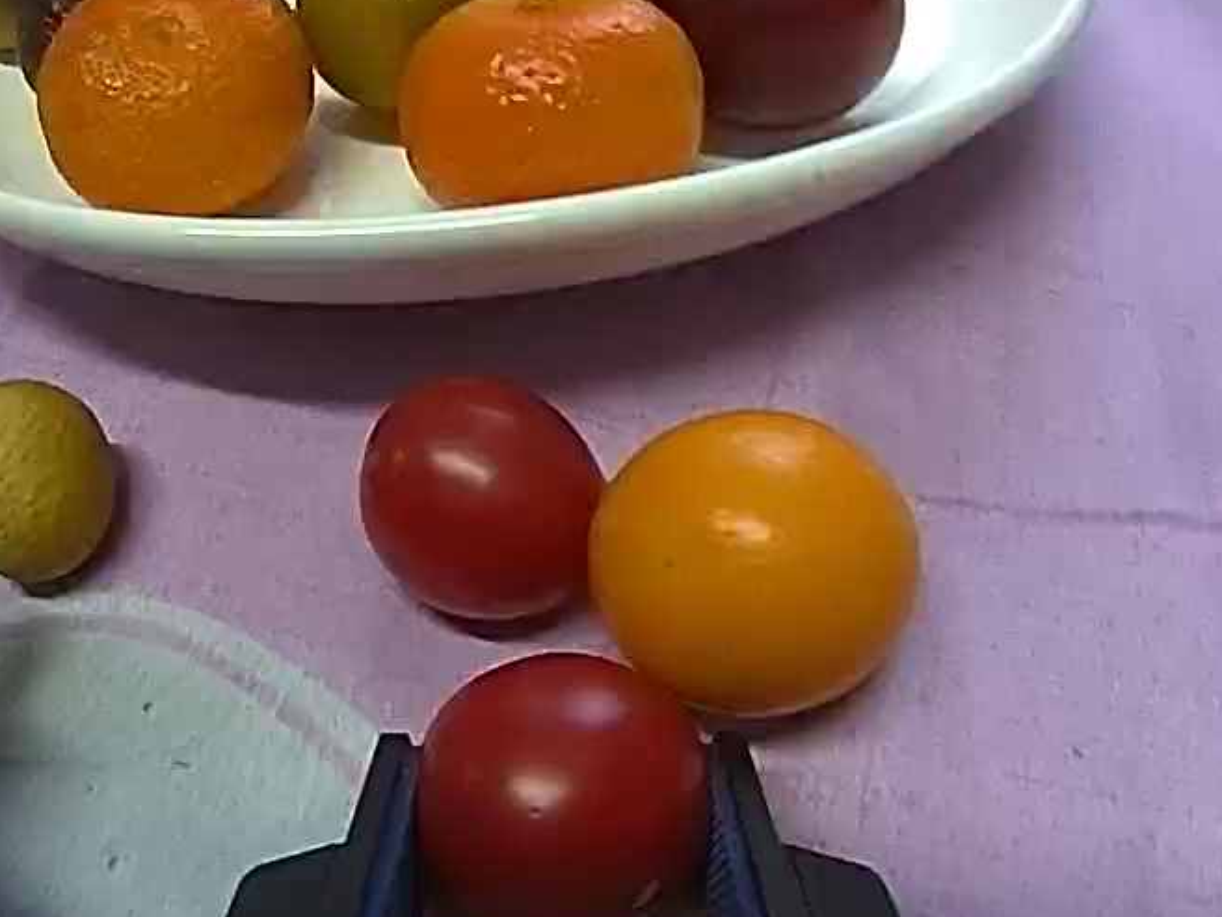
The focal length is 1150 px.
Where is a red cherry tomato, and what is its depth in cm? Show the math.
Pixel: (562, 800)
Opposite edges: (419, 804), (707, 804)
Size in the image = 707 - 419 = 288 px
True size ≈ 2.8 cm
Depth = focal length × true size / size in the image = 1150 × 2.8 / 288 = 11.2 cm
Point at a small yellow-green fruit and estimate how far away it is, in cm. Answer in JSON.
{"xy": [23, 484], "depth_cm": 13.6}
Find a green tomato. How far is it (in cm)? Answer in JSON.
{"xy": [395, 0], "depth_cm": 16.6}
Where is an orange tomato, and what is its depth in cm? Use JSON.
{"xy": [754, 564], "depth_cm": 11.3}
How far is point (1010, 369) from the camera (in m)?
0.16
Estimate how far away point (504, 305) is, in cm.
17.4
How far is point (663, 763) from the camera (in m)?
0.11
